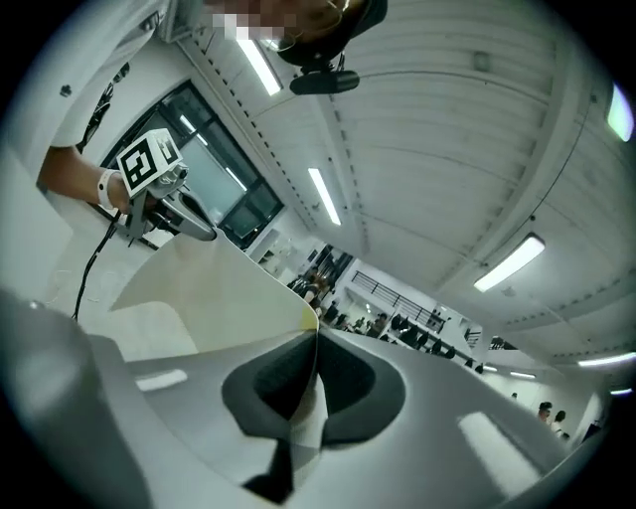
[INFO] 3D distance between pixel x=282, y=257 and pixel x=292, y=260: 15.2 inches
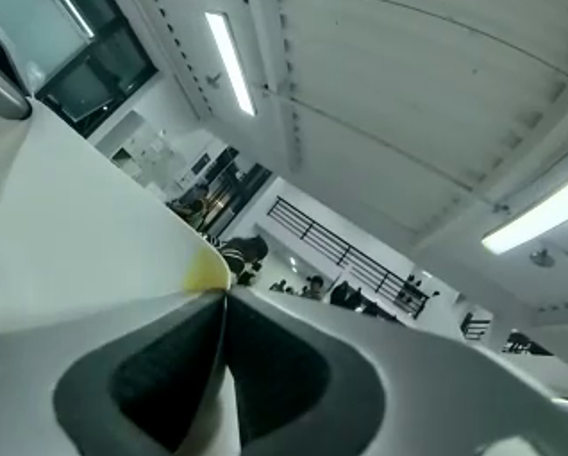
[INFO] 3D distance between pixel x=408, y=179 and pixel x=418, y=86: 42.0 inches
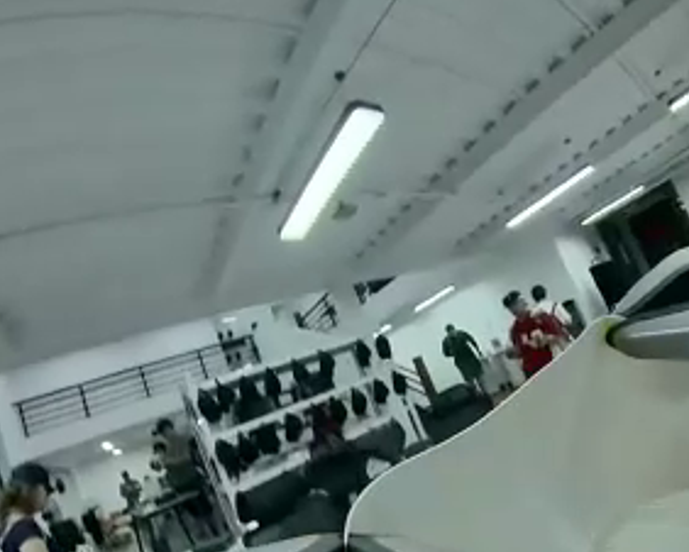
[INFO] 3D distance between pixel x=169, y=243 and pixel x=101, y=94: 52.9 inches
